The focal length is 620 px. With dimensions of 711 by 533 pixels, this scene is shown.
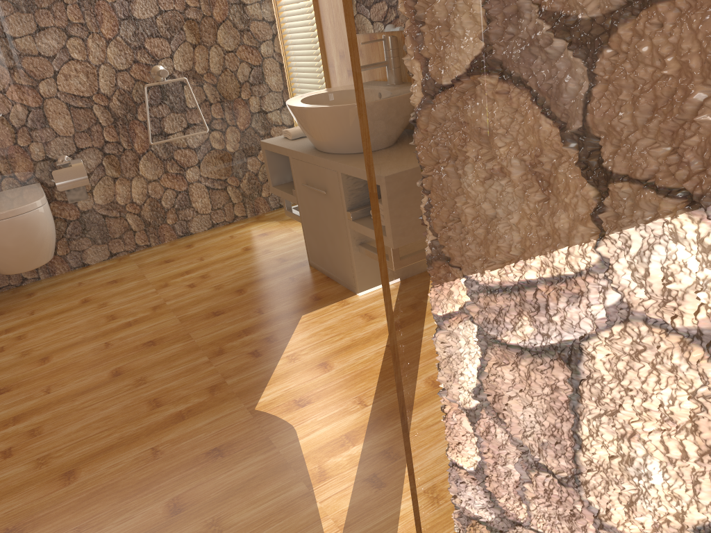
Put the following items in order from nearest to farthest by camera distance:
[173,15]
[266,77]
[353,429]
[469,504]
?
[469,504], [353,429], [173,15], [266,77]

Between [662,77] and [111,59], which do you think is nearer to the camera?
[662,77]

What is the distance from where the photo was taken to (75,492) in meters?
1.69

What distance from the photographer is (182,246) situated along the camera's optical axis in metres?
3.49

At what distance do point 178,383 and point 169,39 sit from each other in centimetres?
201

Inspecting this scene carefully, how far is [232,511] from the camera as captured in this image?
1.54 m

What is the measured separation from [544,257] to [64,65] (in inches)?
127

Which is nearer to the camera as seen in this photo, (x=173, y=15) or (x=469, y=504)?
(x=469, y=504)

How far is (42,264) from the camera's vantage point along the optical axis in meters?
2.97

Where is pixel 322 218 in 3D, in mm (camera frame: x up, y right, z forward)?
(207, -142, 2646)

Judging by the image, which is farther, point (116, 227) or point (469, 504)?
point (116, 227)

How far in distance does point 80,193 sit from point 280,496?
2200 mm

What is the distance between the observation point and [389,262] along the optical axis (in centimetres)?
63

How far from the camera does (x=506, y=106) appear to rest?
0.41m

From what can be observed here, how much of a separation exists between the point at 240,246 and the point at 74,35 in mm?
1324

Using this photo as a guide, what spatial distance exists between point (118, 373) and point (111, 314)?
0.58m

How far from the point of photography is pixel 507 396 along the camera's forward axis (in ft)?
1.70

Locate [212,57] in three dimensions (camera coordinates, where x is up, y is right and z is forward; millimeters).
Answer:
(1160, -791, 3412)

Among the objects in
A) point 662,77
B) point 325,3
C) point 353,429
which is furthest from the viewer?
point 325,3

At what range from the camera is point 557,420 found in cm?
47

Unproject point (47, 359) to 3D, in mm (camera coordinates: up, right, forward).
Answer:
(-369, -1224, 2448)

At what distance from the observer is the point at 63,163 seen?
3.12 m

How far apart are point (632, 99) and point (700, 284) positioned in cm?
11
